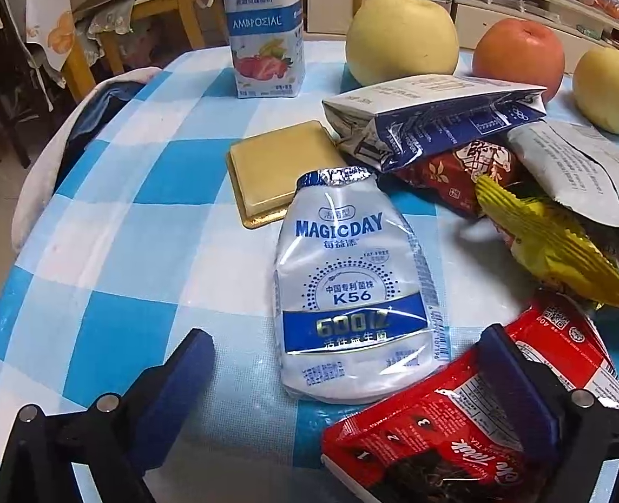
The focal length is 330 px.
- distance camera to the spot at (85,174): 0.19 meters
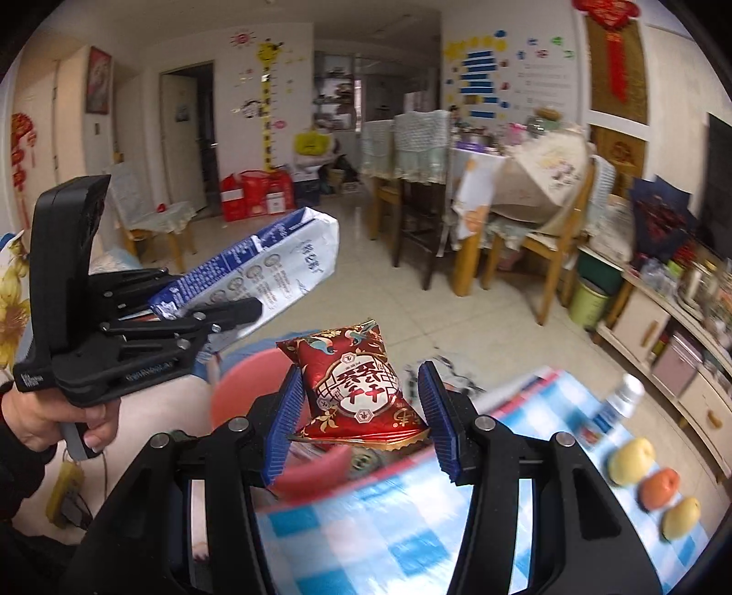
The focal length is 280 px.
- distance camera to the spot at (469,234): 1.29 meters
